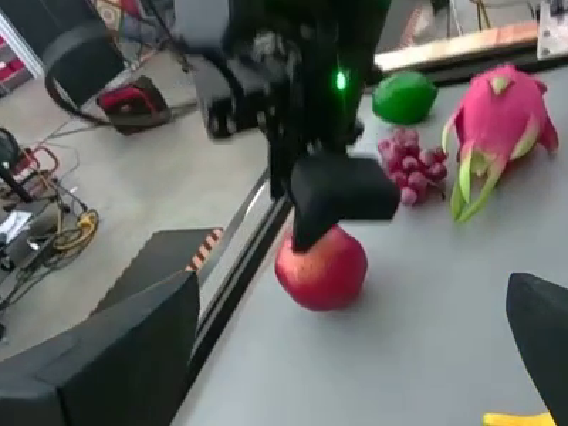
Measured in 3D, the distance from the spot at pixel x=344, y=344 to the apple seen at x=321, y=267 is 68 millimeters.
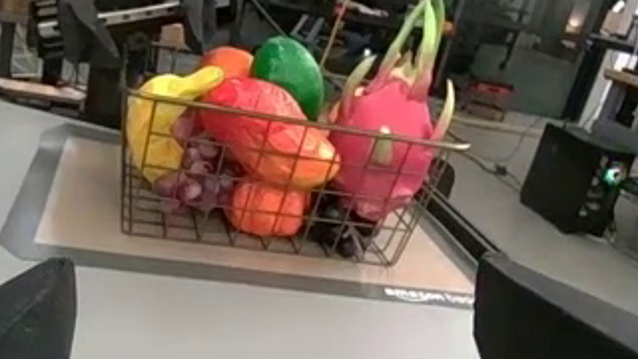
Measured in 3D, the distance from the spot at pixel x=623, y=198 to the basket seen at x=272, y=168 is 3694 millimeters.
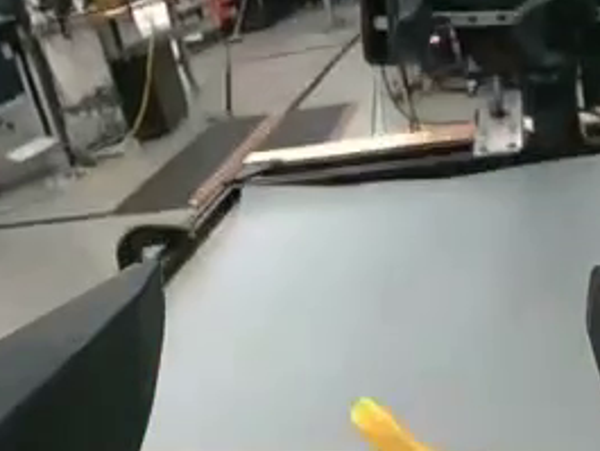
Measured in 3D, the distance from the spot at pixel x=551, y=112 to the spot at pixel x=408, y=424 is 459 millimeters.
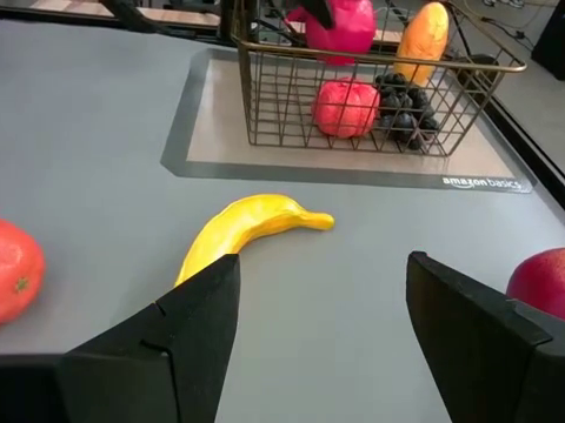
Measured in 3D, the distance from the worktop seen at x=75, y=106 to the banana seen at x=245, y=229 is 292 millimeters.
